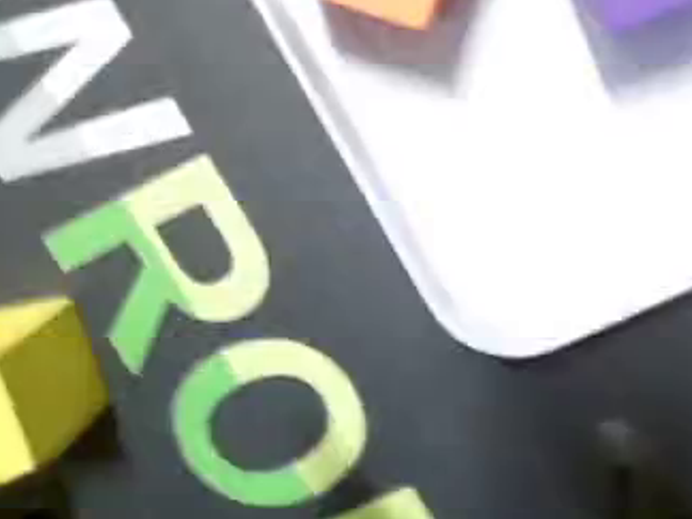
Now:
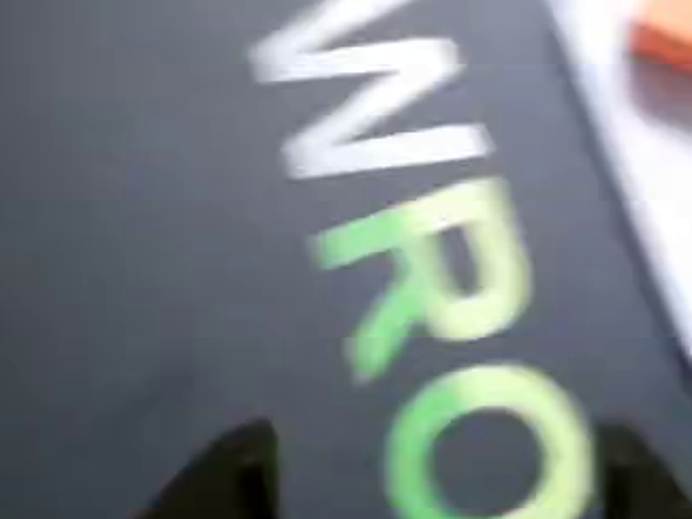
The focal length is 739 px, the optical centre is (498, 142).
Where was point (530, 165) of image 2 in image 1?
[251, 135]
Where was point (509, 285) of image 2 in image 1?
[256, 262]
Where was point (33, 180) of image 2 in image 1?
out of view
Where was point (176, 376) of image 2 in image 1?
out of view
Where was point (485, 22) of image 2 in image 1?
out of view
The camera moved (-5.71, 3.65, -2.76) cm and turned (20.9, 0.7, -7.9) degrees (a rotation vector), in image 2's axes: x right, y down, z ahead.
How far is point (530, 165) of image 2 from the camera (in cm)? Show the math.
Match in image 1: (251, 135)
Lens distortion: small
Without the rotation = (251, 135) rotated by (-20.9, -0.7, 7.9) degrees = (210, 378)
Disparity in x = 210 - 530 = -320 px
Pixels from centre = 210 - 498 = -288 px
Depth = (focal length * move right - pixels from centre * move ahead) / disparity = (739 * (-5.71) - (-288) * (-2.76)) / (-320) = (-4219.69 - 794.88) / (-320) = -5014.57 / (-320) = 15.7 cm
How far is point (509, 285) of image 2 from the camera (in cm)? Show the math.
Match in image 1: (256, 262)
Lens distortion: small
Without the rotation = (256, 262) rotated by (-20.9, -0.7, 7.9) degrees = (177, 528)
Disparity in x = 177 - 509 = -332 px
Pixels from centre = 177 - 498 = -321 px
Depth = (focal length * move right - pixels from centre * move ahead) / disparity = (739 * (-5.71) - (-321) * (-2.76)) / (-332) = (-4219.69 - 885.96) / (-332) = -5105.65 / (-332) = 15.4 cm
